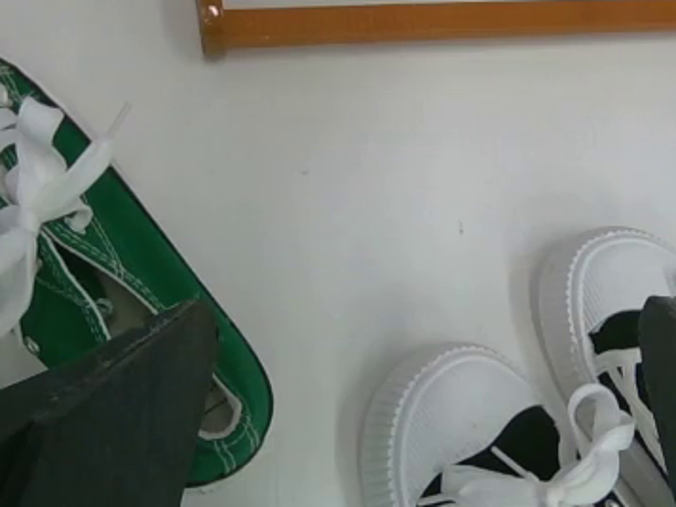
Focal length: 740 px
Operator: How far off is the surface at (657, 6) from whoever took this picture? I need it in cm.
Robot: 43.2
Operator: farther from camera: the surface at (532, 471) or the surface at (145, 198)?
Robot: surface at (145, 198)
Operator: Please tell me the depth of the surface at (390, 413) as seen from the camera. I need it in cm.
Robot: 31.1
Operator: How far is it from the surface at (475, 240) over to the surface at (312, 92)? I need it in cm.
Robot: 11.9
